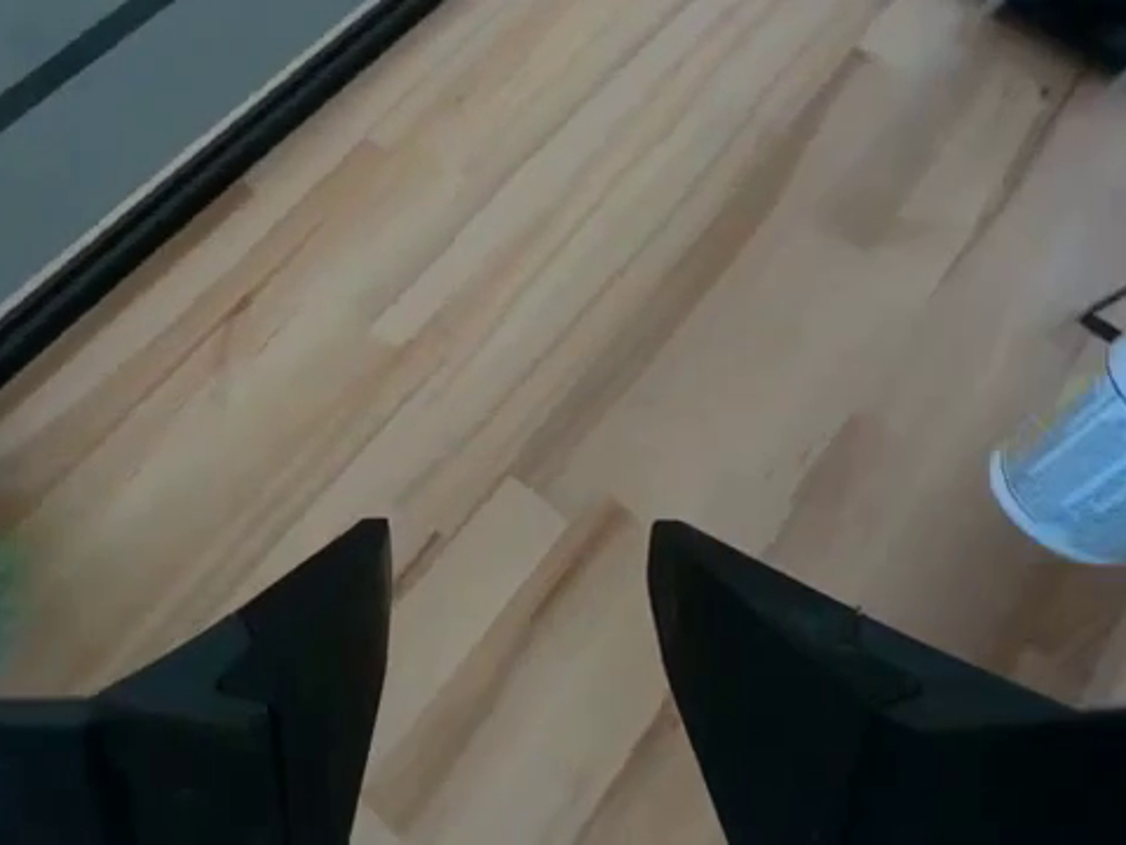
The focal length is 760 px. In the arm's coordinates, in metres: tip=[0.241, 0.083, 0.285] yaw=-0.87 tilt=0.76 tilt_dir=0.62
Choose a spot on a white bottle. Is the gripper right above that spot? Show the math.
White bottle: at (1099, 470)
Going straight down, the gripper lands at: (440, 705)
Offset right in the picture ≈ 0.186 m
Offset up in the picture ≈ 0.052 m
Picture right, in the arm's axes = (cos(yaw), sin(yaw)) = (cos(-0.87), sin(-0.87)) = (0.645, -0.764)
Picture up, in the arm's axes = (-sin(yaw), cos(yaw)) = (0.764, 0.645)
Move = offset right * picture right + offset up * picture up = 0.186 * (0.645, -0.764) + 0.052 * (0.764, 0.645) = (0.160, -0.109) m
Goal = tip + move = (0.241, 0.083) + (0.160, -0.109) = (0.401, -0.026) m
Length of the move = sqrt(0.160^2 + (-0.109)^2) = 0.194 m
Lined up (within 0.02 m)? 0.194 >= 0.02, so no
